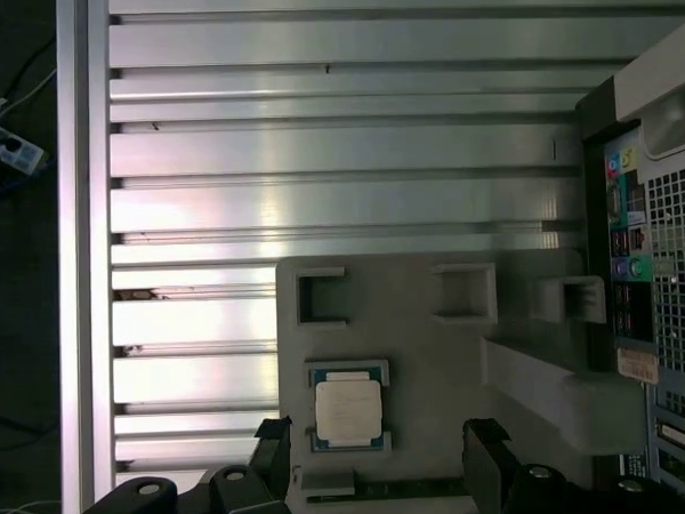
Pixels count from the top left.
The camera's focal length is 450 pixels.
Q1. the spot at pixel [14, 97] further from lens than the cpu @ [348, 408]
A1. yes

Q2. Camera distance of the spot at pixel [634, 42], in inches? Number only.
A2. 12.8

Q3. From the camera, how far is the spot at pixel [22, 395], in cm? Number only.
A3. 114.0

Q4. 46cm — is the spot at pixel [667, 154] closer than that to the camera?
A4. yes

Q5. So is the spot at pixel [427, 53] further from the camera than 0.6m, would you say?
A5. no

